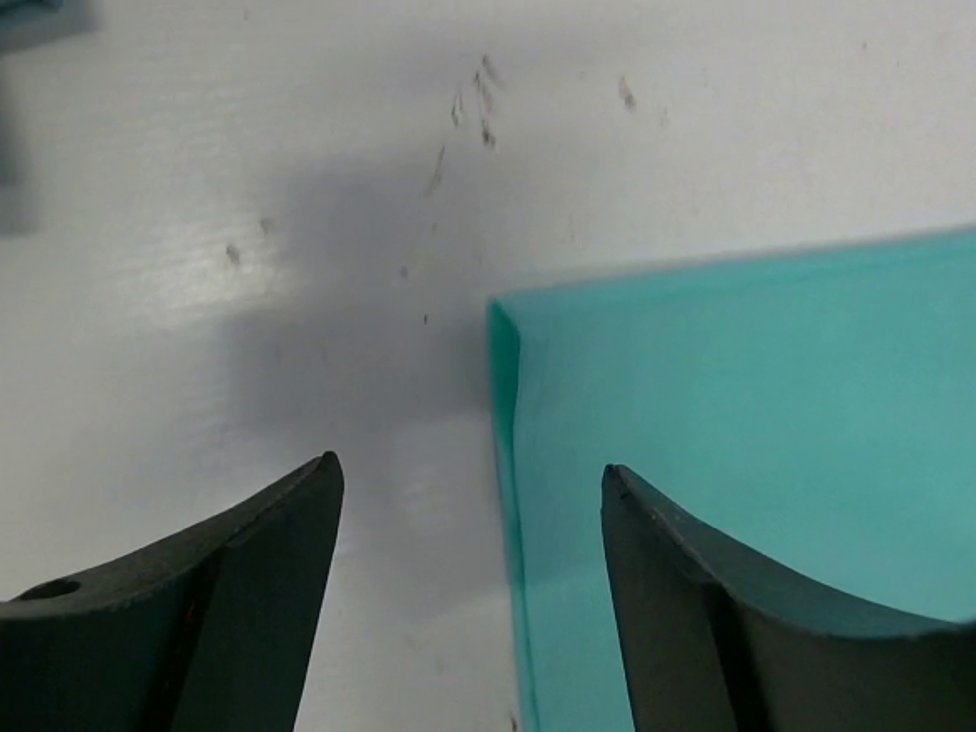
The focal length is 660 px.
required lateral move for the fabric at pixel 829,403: right
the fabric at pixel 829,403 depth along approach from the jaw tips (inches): 3
